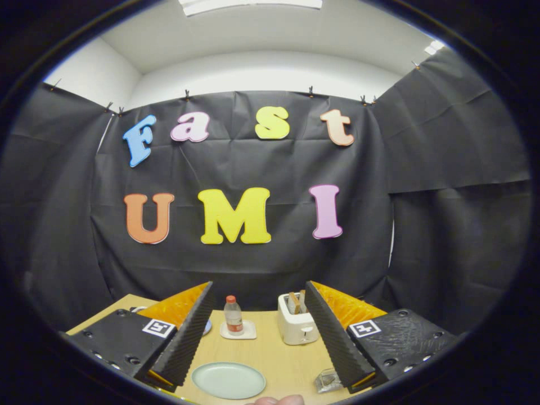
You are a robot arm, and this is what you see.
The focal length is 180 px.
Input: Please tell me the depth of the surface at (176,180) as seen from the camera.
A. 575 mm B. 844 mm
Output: B
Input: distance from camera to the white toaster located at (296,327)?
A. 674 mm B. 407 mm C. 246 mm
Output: B
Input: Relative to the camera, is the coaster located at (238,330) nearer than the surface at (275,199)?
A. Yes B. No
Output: A
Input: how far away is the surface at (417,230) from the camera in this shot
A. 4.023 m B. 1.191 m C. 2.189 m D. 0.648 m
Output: D
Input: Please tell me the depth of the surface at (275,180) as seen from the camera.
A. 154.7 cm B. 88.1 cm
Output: B
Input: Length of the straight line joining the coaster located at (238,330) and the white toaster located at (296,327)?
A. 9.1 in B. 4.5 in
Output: A
